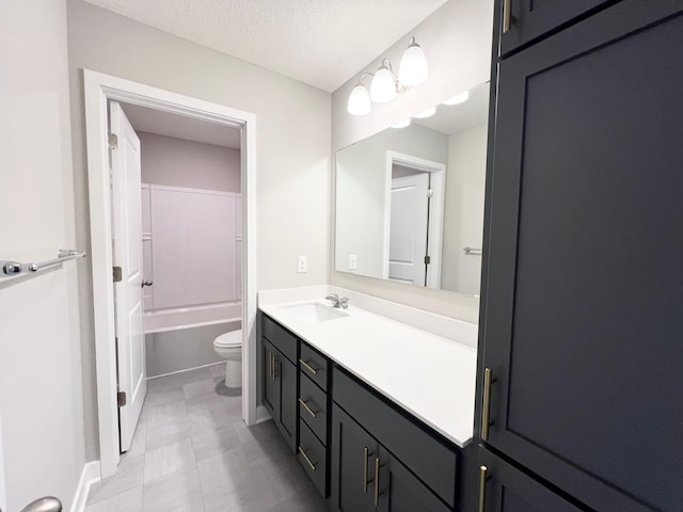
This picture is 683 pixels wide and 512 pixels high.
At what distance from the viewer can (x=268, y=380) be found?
6.28 feet

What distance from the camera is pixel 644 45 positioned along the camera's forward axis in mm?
457

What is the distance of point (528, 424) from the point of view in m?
0.61

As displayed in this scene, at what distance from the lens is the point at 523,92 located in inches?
24.3

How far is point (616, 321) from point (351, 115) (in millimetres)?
1931

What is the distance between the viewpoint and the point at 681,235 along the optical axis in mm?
433

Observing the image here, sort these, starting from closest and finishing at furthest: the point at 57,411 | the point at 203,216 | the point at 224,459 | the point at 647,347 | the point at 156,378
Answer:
1. the point at 647,347
2. the point at 57,411
3. the point at 224,459
4. the point at 156,378
5. the point at 203,216

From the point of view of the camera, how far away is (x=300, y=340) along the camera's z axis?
57.2 inches

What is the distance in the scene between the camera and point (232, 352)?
2.41 meters

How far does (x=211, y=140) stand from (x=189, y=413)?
273 cm

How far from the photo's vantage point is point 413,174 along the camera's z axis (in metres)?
1.61

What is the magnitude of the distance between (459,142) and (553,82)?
0.81 m

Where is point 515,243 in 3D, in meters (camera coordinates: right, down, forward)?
(0.39, -0.03, 0.63)

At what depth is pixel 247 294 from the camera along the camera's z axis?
195 centimetres

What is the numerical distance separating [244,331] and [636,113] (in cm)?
208

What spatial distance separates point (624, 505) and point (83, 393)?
213cm

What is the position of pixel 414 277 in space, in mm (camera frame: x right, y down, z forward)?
(417, 125, 1614)

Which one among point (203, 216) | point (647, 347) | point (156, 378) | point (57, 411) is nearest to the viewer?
point (647, 347)

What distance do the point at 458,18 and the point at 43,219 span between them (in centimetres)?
192

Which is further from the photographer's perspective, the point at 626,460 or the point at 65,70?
the point at 65,70

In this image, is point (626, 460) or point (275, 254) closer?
point (626, 460)

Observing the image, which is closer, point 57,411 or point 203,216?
point 57,411

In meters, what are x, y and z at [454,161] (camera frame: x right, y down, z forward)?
(0.55, -0.46, 1.37)
